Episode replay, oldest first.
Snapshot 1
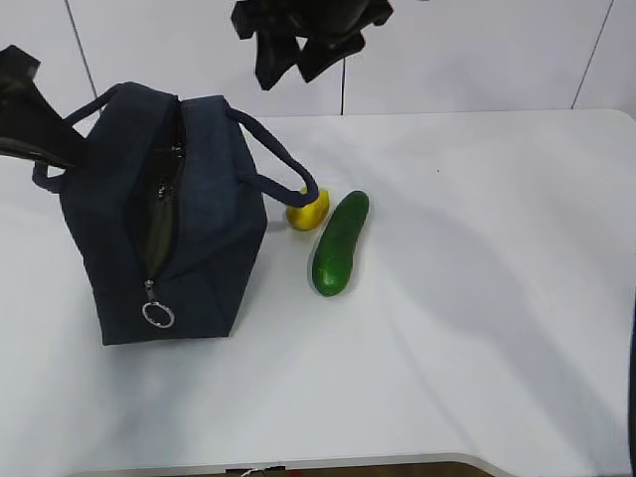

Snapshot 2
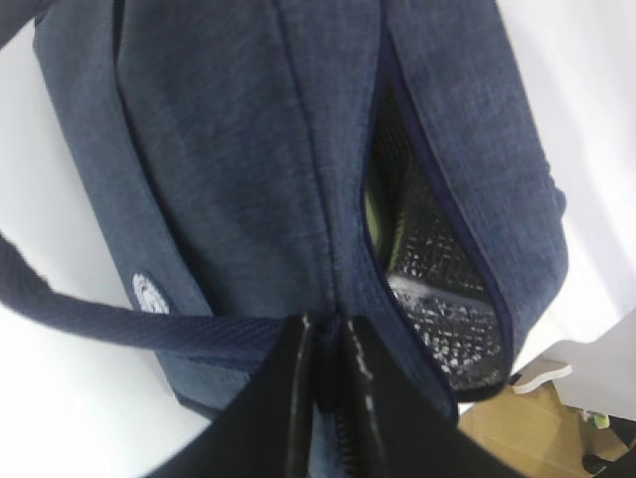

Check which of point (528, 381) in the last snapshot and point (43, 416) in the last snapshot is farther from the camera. point (528, 381) in the last snapshot
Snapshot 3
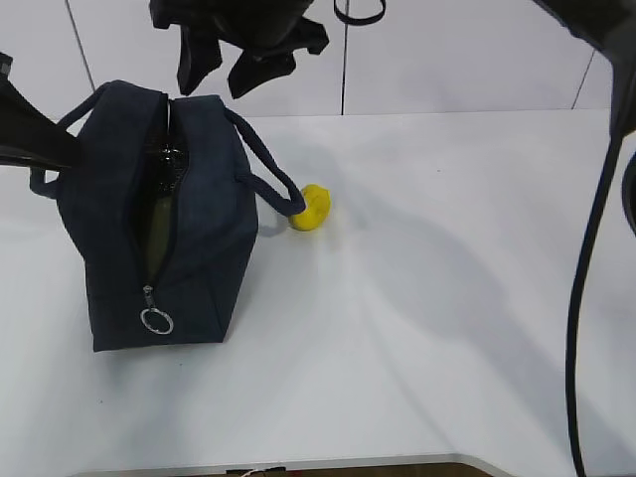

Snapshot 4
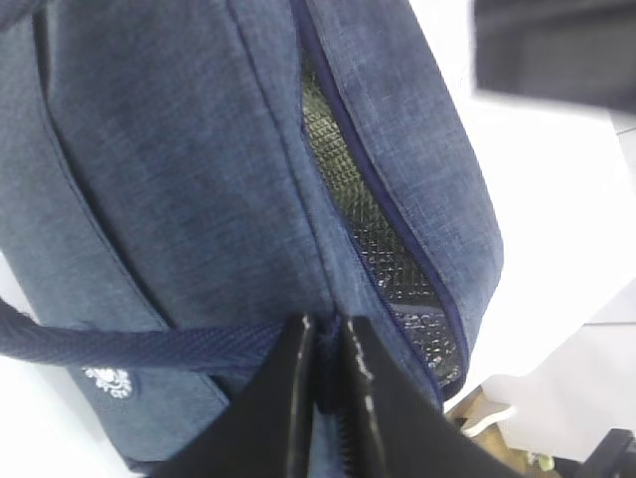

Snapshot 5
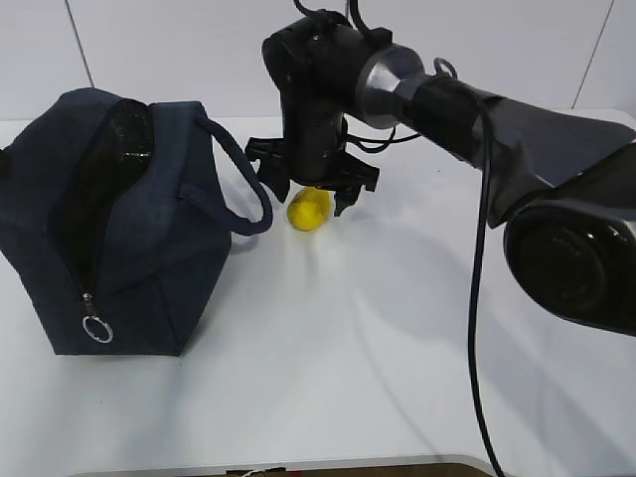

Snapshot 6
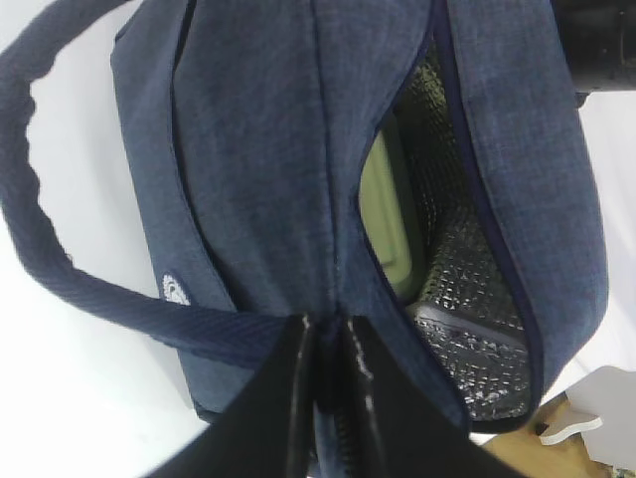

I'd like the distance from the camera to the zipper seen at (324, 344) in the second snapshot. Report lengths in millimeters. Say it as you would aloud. one hundred six millimetres
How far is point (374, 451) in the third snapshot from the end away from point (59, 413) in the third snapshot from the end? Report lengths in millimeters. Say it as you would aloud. two hundred forty-five millimetres
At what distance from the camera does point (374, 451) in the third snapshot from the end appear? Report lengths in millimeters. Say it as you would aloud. sixty-six millimetres
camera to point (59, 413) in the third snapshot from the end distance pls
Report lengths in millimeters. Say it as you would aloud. two hundred fifty-five millimetres
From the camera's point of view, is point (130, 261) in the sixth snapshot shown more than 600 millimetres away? no
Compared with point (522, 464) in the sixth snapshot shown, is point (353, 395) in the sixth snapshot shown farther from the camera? no
